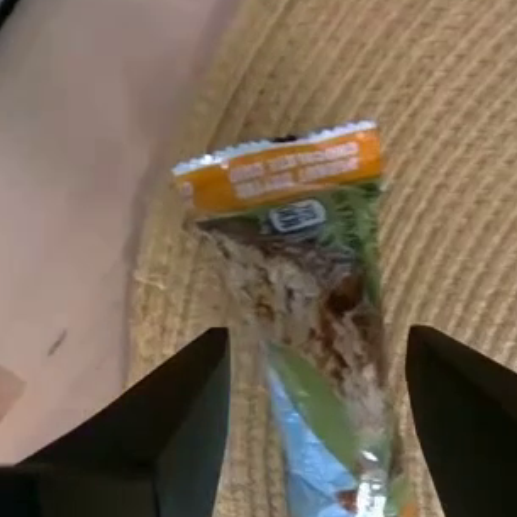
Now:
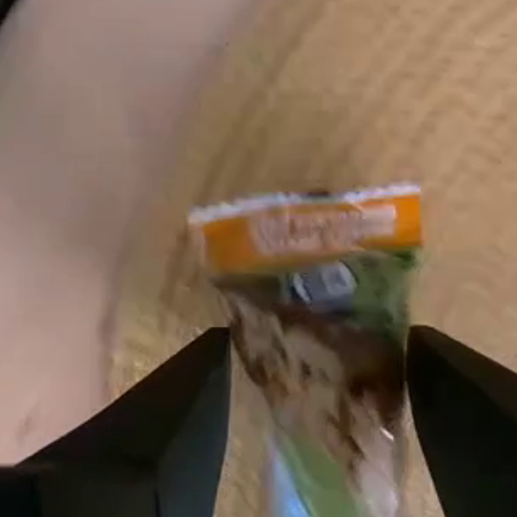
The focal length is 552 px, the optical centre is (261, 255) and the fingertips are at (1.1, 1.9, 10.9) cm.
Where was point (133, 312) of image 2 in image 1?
[156, 234]
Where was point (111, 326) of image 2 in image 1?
[136, 245]
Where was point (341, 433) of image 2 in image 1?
[326, 347]
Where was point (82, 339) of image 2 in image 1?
[107, 265]
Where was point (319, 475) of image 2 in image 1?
[310, 385]
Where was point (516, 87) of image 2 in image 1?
[502, 35]
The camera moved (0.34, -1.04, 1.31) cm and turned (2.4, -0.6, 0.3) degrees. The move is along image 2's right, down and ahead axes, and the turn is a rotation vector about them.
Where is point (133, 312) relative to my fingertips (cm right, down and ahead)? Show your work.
Same point in image 1: (156, 234)
Lens distortion: small
With the camera's turn undone = (156, 234) rotated by (-2.4, 0.6, -0.3) degrees = (162, 258)
Disparity in y = 258 - 312 = -54 px
Pixels from centre = 258 - 255 = 3 px
Depth = (focal length * move down - pixels from centre * move ahead) / disparity = (552 * (-1.04) - 3 * 1.31) / (-54) = (-574.08 - 3.93) / (-54) = -578.01 / (-54) = 10.7 cm
Right of the camera = (x - centre x) * depth / focal length = (133 - 261) * 10.7 / 552 = -2.5 cm
Down from the camera = (y - centre y) * depth / focal length = (312 - 255) * 10.7 / 552 = 1.1 cm
From the fingertips = (right, down, depth) - fingertips = (-2.5, 1.1, 10.7) - (1.1, 1.9, 10.9) = (-3.6, -0.8, -0.2) cm
If I closed now, would that point be between the fingertips? maybe
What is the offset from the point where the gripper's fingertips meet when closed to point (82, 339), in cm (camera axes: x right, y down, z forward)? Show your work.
Same point in image 1: (107, 265)
Lens distortion: small
With the camera's turn undone = (107, 265) rotated by (-2.4, 0.6, -0.3) degrees = (113, 289)
Disparity in y = 289 - 339 = -50 px
Pixels from centre = 289 - 255 = 34 px
Depth = (focal length * move down - pixels from centre * move ahead) / disparity = (552 * (-1.04) - 34 * 1.31) / (-50) = (-574.08 - 44.54) / (-50) = -618.62 / (-50) = 12.4 cm
Right of the camera = (x - centre x) * depth / focal length = (82 - 261) * 12.4 / 552 = -4.0 cm
Down from the camera = (y - centre y) * depth / focal length = (339 - 255) * 12.4 / 552 = 1.9 cm
From the fingertips = (right, down, depth) - fingertips = (-4.0, 1.9, 12.4) - (1.1, 1.9, 10.9) = (-5.1, 0.0, 1.5) cm
If I closed now, would that point be between the fingertips? no
